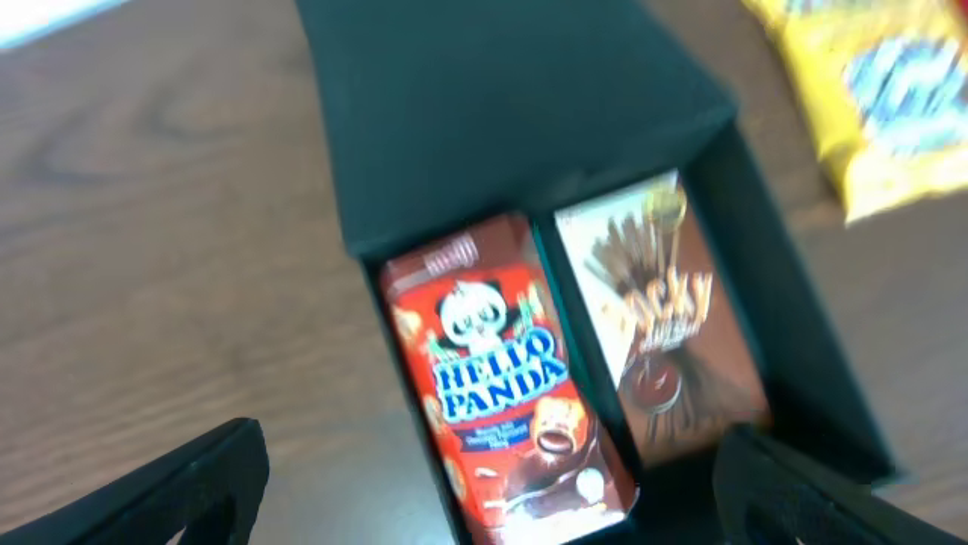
For the brown Pocky box @ (676, 356) versus the red snack box @ (542, 485) in the camera frame, the vertical direction is up.
The correct sideways move for the gripper to line up with the red snack box @ (542, 485) is to the right.
Direction to move the gripper sideways, toward the brown Pocky box @ (676, 356): right.
